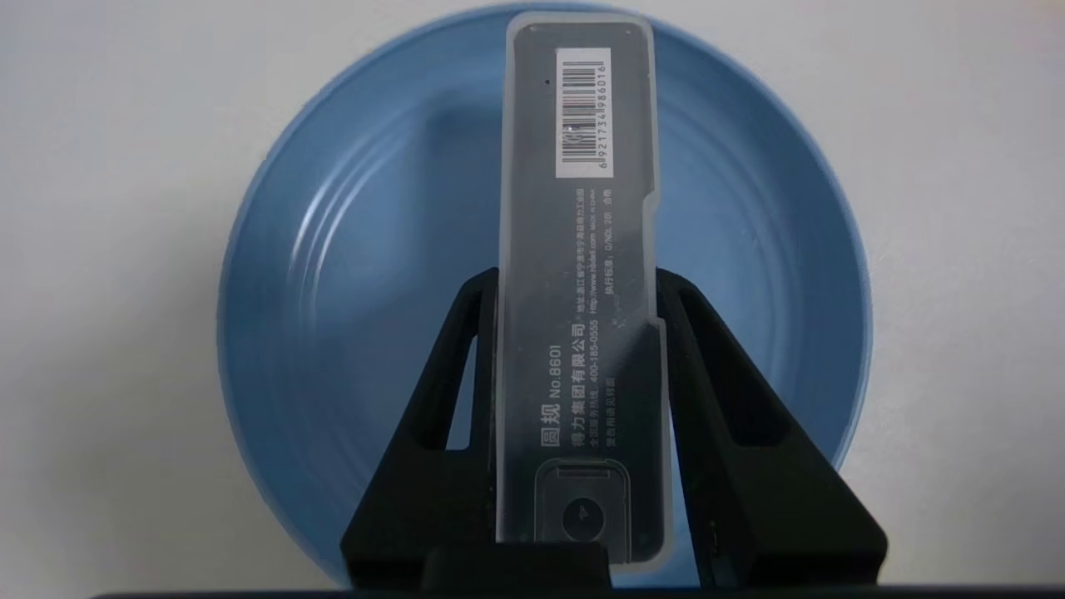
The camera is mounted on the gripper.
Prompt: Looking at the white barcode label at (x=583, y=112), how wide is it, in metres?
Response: 0.012 metres or so.

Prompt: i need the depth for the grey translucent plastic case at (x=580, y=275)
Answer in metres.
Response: It's about 0.111 metres away.

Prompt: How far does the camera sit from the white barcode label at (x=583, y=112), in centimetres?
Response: It's 11.6 centimetres away.

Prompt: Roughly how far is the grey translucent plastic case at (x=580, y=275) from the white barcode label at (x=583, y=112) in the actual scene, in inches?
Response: About 1.4 inches, straight-line.

